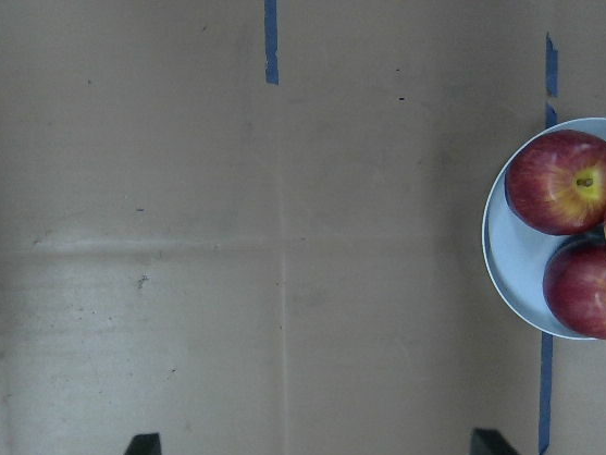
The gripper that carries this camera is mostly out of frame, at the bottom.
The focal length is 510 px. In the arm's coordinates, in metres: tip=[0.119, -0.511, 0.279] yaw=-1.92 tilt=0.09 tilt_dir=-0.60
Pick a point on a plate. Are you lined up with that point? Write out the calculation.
Plate: pixel (512, 271)
Going straight down, the gripper lands at: (285, 324)
Gap right in the picture ≈ 0.190 m
Gap up in the picture ≈ 0.042 m
Picture right, in the arm's axes = (cos(yaw), sin(yaw)) = (cos(-1.92), sin(-1.92)) = (-0.342, -0.940)
Picture up, in the arm's axes = (-sin(yaw), cos(yaw)) = (0.940, -0.342)
Move = gap right * picture right + gap up * picture up = 0.190 * (-0.342, -0.940) + 0.042 * (0.940, -0.342) = (-0.026, -0.193) m
New position = tip + move = (0.119, -0.511) + (-0.026, -0.193) = (0.093, -0.704) m
Length of the move = sqrt((-0.026)^2 + (-0.193)^2) = 0.195 m
Lined up (within 0.02 m)? 0.195 >= 0.02, so no
